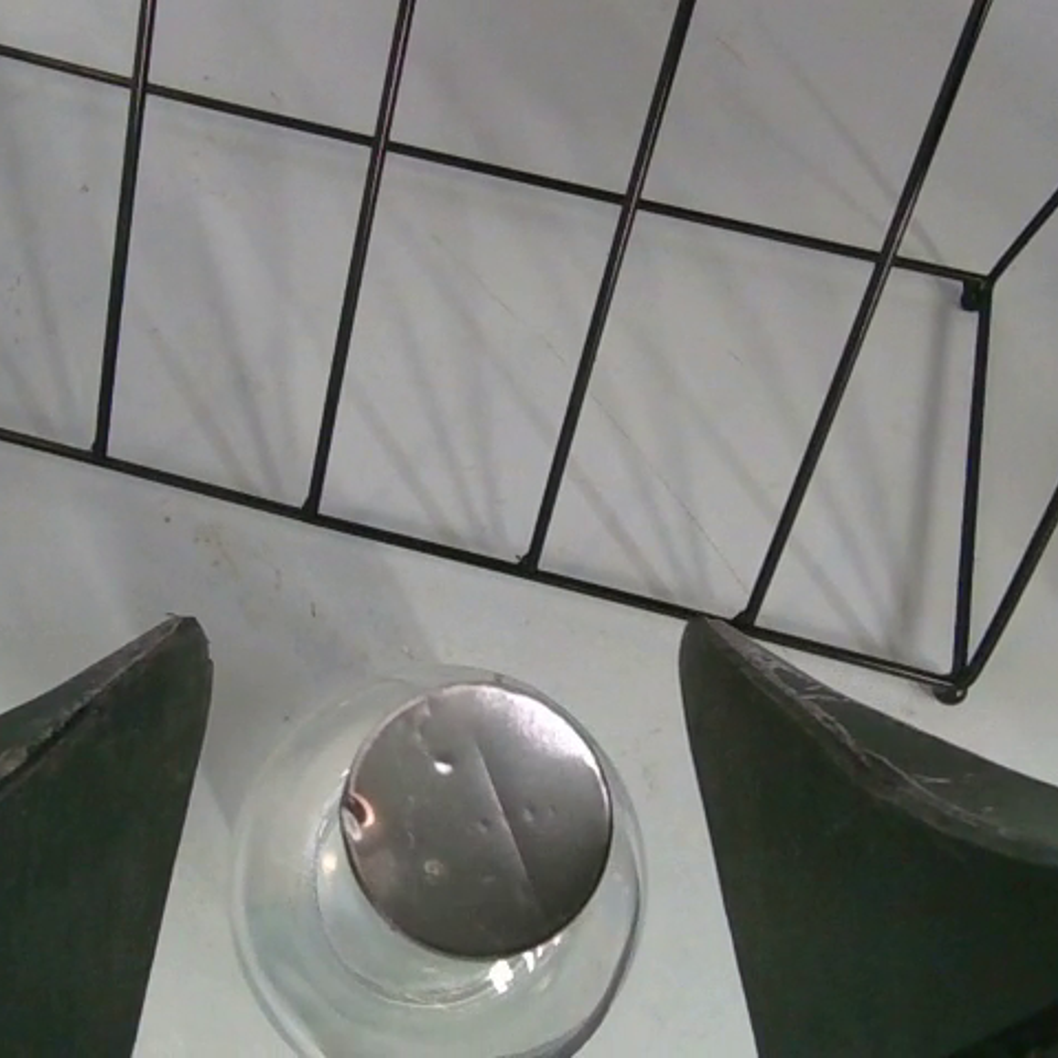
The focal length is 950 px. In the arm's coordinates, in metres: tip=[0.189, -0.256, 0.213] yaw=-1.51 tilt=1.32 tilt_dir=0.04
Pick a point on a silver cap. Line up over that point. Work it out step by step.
Silver cap: pixel (479, 799)
Where the gripper would land: (399, 823)
Gap right in the image ≈ 0.004 m
Gap up in the image ≈ -0.027 m (measured in the arm's xy plane; from this camera angle, the point appears above the landing spot)
Image right, in the arm's axes = (cos(yaw), sin(yaw)) = (cos(-1.51), sin(-1.51)) = (0.061, -0.998)
Image up, in the arm's axes = (-sin(yaw), cos(yaw)) = (0.998, 0.061)
Move = gap right · image right + gap up · image up = 0.004 · (0.061, -0.998) + (-0.027) · (0.998, 0.061) = (-0.027, -0.006) m
Goal = tip + move = (0.189, -0.256) + (-0.027, -0.006) = (0.162, -0.262) m
Length of the move = √((-0.027)² + (-0.006)²) = 0.028 m
Already lined up (within 0.02 m)? 0.028 ≥ 0.02, so no
